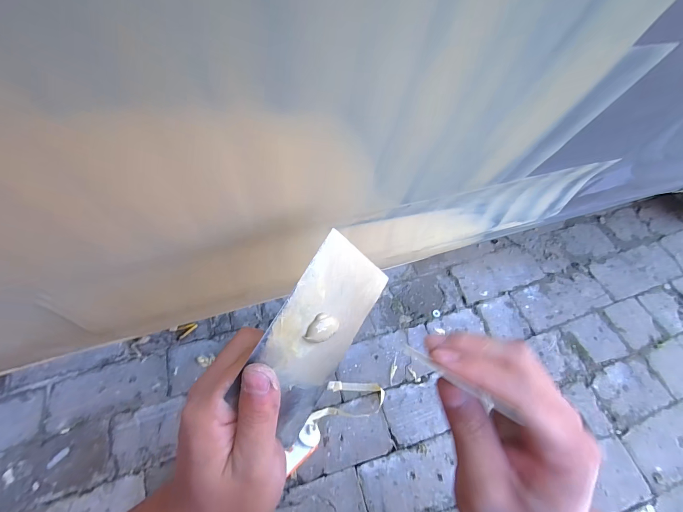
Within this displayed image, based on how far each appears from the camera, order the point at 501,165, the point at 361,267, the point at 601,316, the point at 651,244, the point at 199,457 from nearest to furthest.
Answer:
the point at 199,457
the point at 361,267
the point at 501,165
the point at 601,316
the point at 651,244

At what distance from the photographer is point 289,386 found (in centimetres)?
21.5

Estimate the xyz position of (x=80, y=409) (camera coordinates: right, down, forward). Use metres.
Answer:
(-0.528, 0.312, 0.638)

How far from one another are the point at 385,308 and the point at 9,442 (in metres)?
0.793

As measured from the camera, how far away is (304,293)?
0.674 feet

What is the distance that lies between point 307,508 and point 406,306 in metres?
0.446

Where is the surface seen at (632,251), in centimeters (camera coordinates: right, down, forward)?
(75.6, -1.1, 82.1)

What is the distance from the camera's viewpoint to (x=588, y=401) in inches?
26.37

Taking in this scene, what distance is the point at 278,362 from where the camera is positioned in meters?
0.205

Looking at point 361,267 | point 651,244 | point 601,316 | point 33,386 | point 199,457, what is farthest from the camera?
point 651,244

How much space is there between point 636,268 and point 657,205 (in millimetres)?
176

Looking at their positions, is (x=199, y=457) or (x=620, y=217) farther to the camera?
(x=620, y=217)

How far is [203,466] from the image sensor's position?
0.583 ft

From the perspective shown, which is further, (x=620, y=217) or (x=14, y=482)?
(x=620, y=217)

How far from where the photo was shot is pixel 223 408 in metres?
0.187

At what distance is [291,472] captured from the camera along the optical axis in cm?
59.2

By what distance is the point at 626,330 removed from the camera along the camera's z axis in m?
0.732

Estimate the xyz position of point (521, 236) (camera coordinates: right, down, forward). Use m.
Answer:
(0.481, -0.052, 0.842)

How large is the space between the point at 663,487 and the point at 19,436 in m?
1.233

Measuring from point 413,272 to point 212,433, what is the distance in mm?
679

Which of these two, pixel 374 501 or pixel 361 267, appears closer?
pixel 361 267

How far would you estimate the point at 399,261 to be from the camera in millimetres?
416

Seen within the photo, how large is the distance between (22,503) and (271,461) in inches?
28.43
